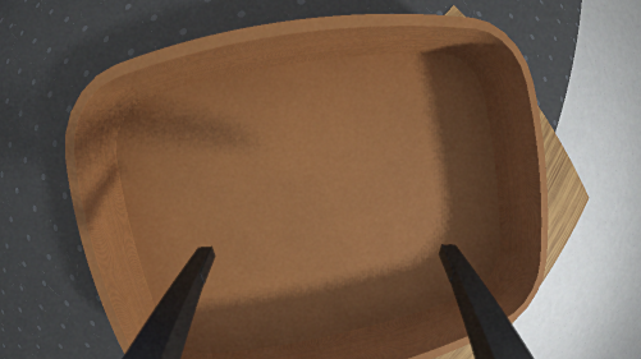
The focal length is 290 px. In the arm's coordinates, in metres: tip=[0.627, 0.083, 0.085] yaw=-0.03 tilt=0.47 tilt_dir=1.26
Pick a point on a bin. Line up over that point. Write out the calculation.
Bin: at (312, 194)
Going straight down, the gripper lands at: (313, 224)
Gap right in the image ~ 0.000 m
Gap up in the image ~ 0.019 m
Image right, in the arm's axes = (cos(yaw), sin(yaw)) = (cos(-0.03), sin(-0.03)) = (1.000, -0.030)
Image up, in the arm's axes = (-sin(yaw), cos(yaw)) = (0.030, 1.000)
Move = gap right * image right + gap up * image up = 0.000 * (1.000, -0.030) + 0.019 * (0.030, 1.000) = (0.001, 0.019) m
Goal = tip + move = (0.627, 0.083) + (0.001, 0.019) = (0.628, 0.102) m
Distance to move = sqrt(0.001**2 + 0.019**2) = 0.019 m
Lined up to begin with (within 0.02 m)? 0.019 < 0.02, so yes
